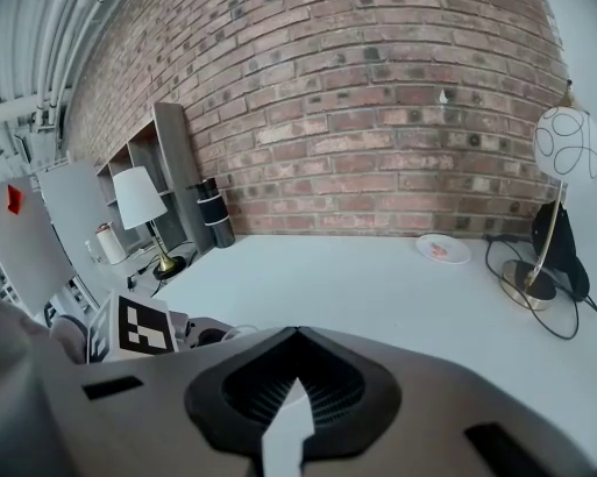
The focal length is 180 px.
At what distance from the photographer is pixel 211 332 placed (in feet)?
0.65

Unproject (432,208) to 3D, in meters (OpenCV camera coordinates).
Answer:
(0.385, -0.088, 0.435)

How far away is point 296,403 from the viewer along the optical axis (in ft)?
0.59

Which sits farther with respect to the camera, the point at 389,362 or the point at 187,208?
the point at 187,208

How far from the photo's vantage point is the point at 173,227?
0.75 meters

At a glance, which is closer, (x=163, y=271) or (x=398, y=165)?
(x=398, y=165)

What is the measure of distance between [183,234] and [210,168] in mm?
394

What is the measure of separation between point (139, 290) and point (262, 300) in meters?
0.48

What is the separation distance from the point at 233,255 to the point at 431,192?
24.89 inches

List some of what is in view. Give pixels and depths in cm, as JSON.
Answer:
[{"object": "brick wall", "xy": [385, 99], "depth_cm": 35.2}, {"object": "shaded lamp", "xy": [139, 198], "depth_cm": 41.8}]

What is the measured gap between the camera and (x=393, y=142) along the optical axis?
39.6 centimetres

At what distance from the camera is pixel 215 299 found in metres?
0.39

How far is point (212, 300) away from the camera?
1.257 feet

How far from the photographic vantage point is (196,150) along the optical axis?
59.9 centimetres

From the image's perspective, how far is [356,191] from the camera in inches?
19.33

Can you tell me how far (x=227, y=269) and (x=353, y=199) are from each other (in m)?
0.43

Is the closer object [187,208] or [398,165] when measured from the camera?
[398,165]

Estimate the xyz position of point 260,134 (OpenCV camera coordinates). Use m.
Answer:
(-0.119, -0.326, 0.500)
